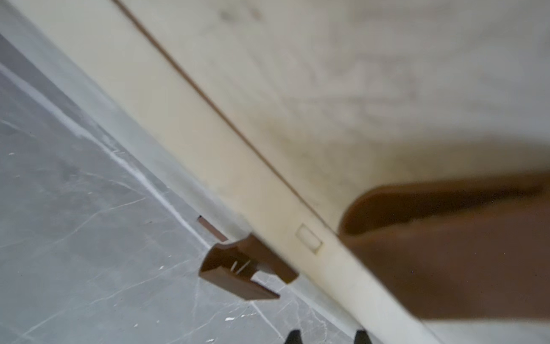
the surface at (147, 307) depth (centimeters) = 20
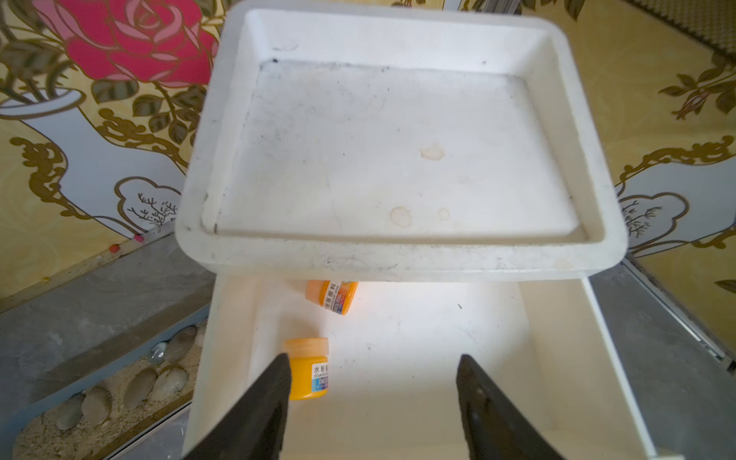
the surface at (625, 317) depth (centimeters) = 40
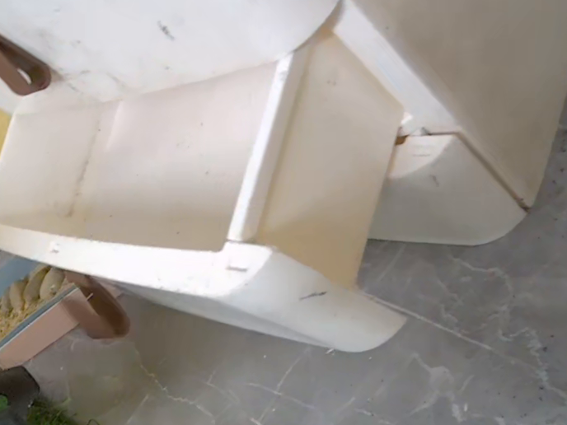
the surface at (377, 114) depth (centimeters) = 21
